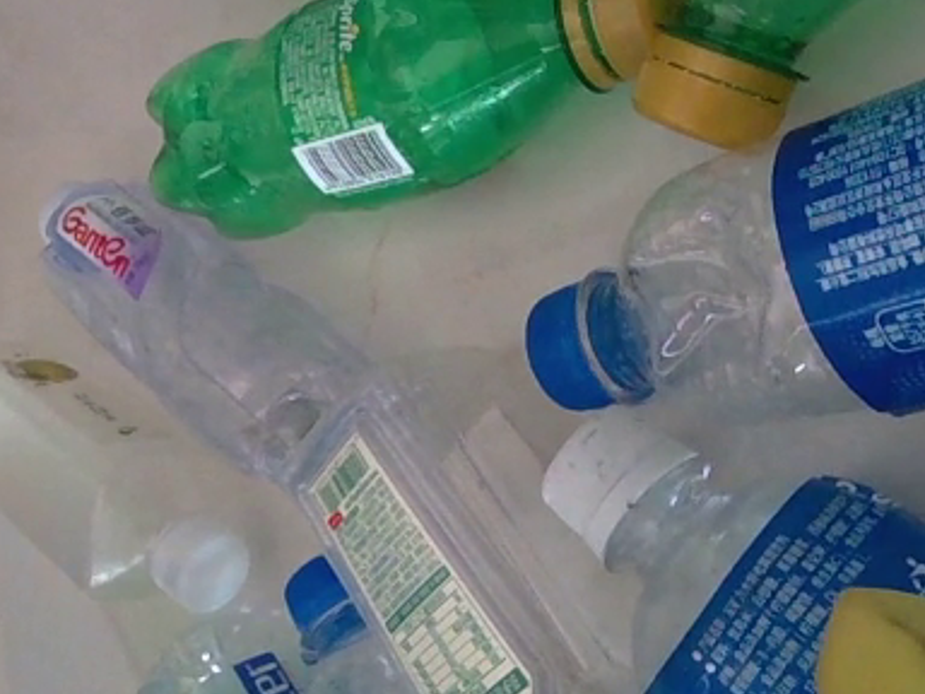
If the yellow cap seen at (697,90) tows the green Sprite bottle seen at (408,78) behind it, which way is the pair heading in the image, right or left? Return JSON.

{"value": "right"}

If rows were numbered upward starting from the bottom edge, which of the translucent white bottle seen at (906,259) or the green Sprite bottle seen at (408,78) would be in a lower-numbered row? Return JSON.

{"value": "the translucent white bottle"}

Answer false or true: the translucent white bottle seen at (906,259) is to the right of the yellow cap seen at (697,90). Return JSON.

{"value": "true"}

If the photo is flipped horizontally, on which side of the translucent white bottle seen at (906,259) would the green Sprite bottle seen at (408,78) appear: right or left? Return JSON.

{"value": "right"}

